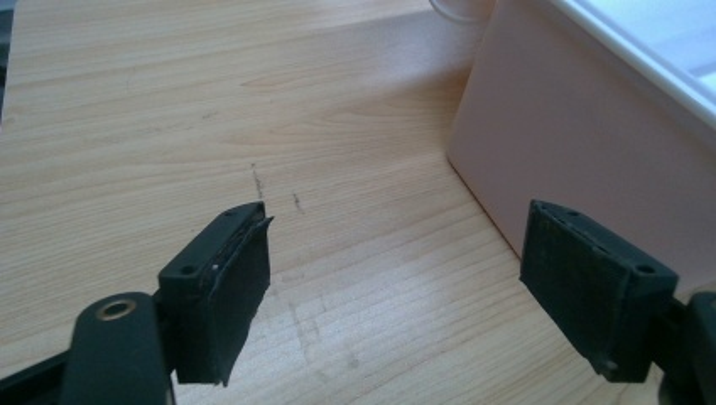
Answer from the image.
Input: Estimate the camera's range to pixel (439, 245). Round it.
Output: 22 centimeters
Input: Estimate the camera's range to pixel (681, 267). Round it.
Output: 14 centimeters
Input: Estimate the camera's range to pixel (198, 370). Round it.
Output: 7 centimeters
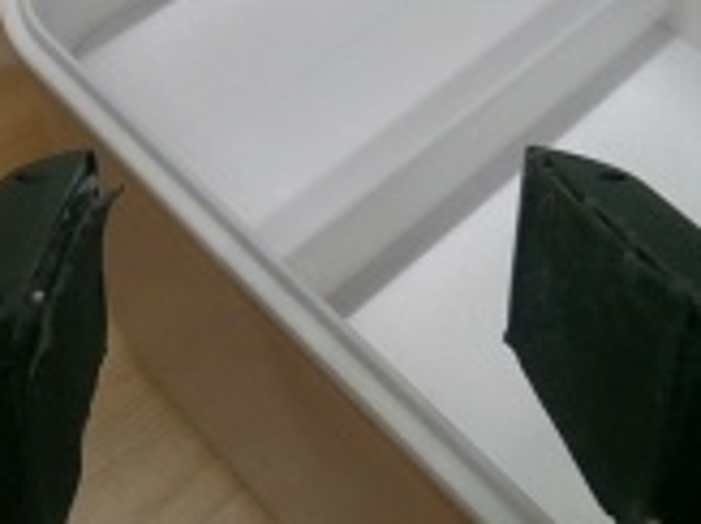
Input: Estimate the camera's range to pixel (591, 126). Round it.
Output: 18 centimeters
Input: Estimate the camera's range to pixel (393, 470). Round it.
Output: 13 centimeters
Input: Estimate the camera's range to pixel (587, 57). Round it.
Output: 18 centimeters
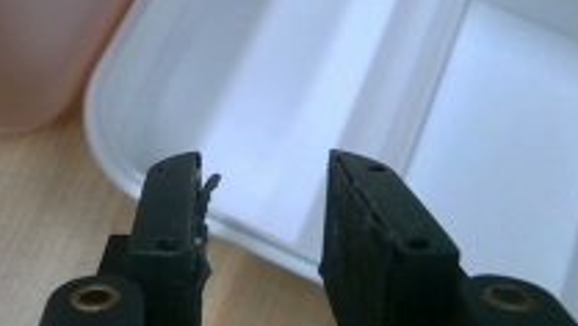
Input: Estimate the camera's range to pixel (371, 62). Round it.
Output: 19 centimeters
Input: Estimate the camera's range to pixel (454, 37). Round it.
Output: 20 centimeters
Input: Estimate the camera's range to pixel (161, 203). Round it.
Output: 8 centimeters
